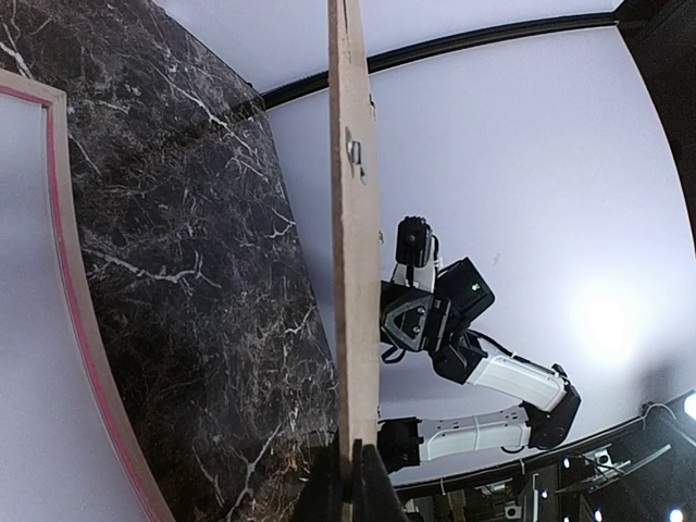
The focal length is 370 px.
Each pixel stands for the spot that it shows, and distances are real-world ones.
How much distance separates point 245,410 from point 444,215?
1.896ft

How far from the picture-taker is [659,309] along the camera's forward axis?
0.668 meters

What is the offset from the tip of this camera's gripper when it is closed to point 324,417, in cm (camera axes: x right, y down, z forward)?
(-2.7, 21.5, 52.2)

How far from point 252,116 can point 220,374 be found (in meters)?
0.504

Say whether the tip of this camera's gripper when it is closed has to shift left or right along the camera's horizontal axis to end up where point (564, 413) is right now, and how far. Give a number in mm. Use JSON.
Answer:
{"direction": "right", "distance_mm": 365}

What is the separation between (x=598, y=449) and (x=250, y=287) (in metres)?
0.899

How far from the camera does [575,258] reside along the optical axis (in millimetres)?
717

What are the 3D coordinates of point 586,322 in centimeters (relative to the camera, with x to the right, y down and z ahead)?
(56.5, 13.6, 71.4)

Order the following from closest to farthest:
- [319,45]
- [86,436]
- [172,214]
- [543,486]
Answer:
[86,436]
[172,214]
[319,45]
[543,486]

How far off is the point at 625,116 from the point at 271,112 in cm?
87.4

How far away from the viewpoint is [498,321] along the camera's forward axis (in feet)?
2.492

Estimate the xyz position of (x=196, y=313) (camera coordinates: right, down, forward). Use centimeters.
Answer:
(-14.2, 5.1, 35.4)

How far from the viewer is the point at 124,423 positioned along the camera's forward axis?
203 mm

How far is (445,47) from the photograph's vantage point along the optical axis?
73.9 cm

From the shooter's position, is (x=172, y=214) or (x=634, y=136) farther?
(x=634, y=136)

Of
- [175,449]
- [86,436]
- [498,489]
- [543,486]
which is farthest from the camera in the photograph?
[498,489]

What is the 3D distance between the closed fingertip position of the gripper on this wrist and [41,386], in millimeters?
195

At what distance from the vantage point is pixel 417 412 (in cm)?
79.4

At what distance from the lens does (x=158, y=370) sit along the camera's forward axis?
27.7 cm

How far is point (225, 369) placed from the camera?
1.231ft

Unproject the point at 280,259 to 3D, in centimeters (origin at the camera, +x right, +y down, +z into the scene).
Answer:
(-9.9, -0.6, 62.8)

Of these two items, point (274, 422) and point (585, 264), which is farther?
point (585, 264)

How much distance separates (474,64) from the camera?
0.748 m

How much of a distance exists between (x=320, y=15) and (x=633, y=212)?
800mm

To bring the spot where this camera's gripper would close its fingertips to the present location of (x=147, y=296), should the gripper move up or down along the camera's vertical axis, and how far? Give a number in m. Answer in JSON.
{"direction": "up", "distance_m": 0.025}

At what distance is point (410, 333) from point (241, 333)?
19.8 cm
